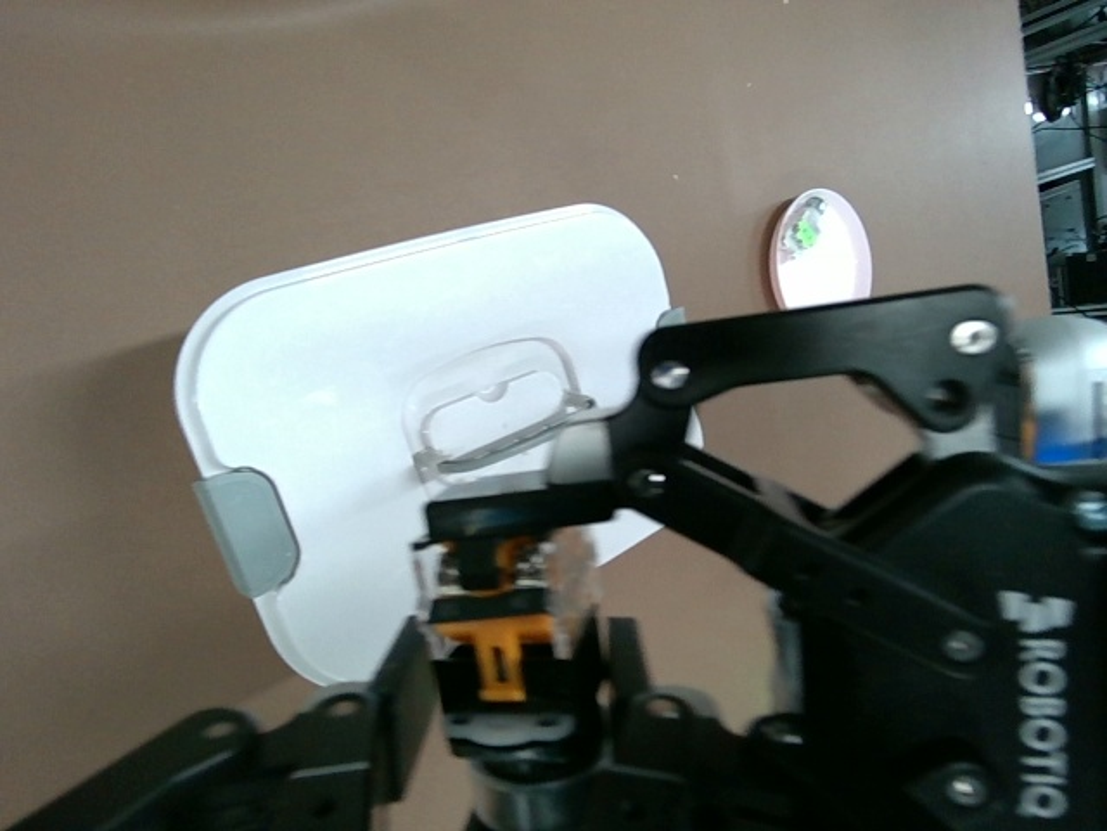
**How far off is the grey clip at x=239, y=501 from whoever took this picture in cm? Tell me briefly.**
In camera coordinates, the grey clip at x=239, y=501 has a depth of 33.2 centimetres.

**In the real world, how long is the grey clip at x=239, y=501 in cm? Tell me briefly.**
The overall length of the grey clip at x=239, y=501 works out to 6.3 centimetres.

